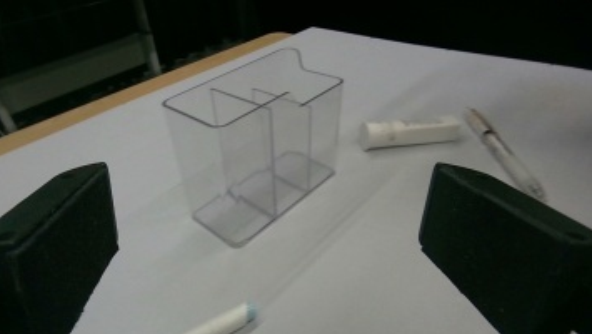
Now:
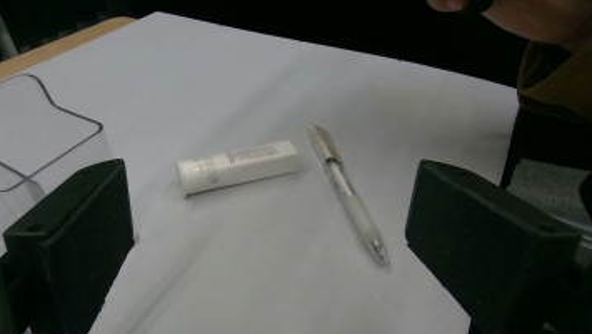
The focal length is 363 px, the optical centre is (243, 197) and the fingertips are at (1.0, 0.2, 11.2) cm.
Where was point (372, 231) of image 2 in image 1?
[530, 180]
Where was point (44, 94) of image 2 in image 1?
[298, 61]
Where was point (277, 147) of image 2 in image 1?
[442, 119]
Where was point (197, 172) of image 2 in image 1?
[380, 131]
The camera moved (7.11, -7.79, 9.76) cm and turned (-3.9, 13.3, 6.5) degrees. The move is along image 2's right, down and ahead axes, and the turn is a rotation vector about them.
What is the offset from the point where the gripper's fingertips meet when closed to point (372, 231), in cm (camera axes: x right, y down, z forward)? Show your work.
Match in image 1: (530, 180)
Lens distortion: small
Corrected for the turn = (530, 180) rotated by (3.9, -13.3, -6.5) degrees = (410, 135)
Parallax in y = 135 - 231 = -96 px
Pixels from centre = 135 - 197 = -62 px
Depth = (focal length × move down - pixels from centre × move ahead) / parallax = (363 × (-7.79) - (-62) × 9.76) / (-96) = (-2827.77 - (-605.12)) / (-96) = -2222.65 / (-96) = 23.2 cm
Right of the camera = (x - centre x) × depth / focal length = (372 - 243) × 23.2 / 363 = 8.2 cm
Down from the camera = (y - centre y) × depth / focal length = (231 - 197) × 23.2 / 363 = 2.2 cm
From the fingertips = (right, down, depth) - fingertips = (8.2, 2.2, 23.2) - (1.0, 0.2, 11.2) = (7.2, 2.0, 12.0) cm
Between the fingers? no
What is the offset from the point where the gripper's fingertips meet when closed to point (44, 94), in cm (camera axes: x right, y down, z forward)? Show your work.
Match in image 1: (298, 61)
Lens distortion: small
Corrected for the turn = (298, 61) rotated by (3.9, -13.3, -6.5) degrees = (196, 32)
Parallax in x = 196 - 44 = 152 px
Pixels from centre = 196 - 243 = -47 px
Depth = (focal length × move right - pixels from centre × move ahead) / parallax = (363 × 7.11 - (-47) × 9.76) / 152 = (2580.93 - (-458.72)) / 152 = 3039.65 / 152 = 20.0 cm
Right of the camera = (x - centre x) × depth / focal length = (44 - 243) × 20.0 / 363 = -11.0 cm
Down from the camera = (y - centre y) × depth / focal length = (94 - 197) × 20.0 / 363 = -5.7 cm
From the fingertips = (right, down, depth) - fingertips = (-11.0, -5.7, 20.0) - (1.0, 0.2, 11.2) = (-12.0, -5.9, 8.8) cm
Between the fingers? no
